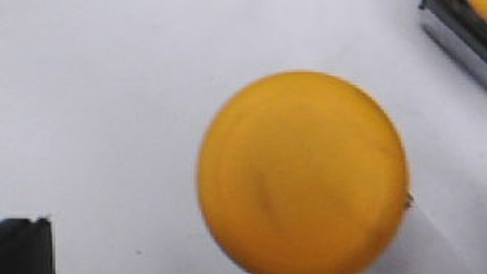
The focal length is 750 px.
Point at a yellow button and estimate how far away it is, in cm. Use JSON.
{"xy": [301, 163], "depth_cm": 13.3}
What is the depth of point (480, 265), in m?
0.197
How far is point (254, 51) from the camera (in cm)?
21.1
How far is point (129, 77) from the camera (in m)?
0.213
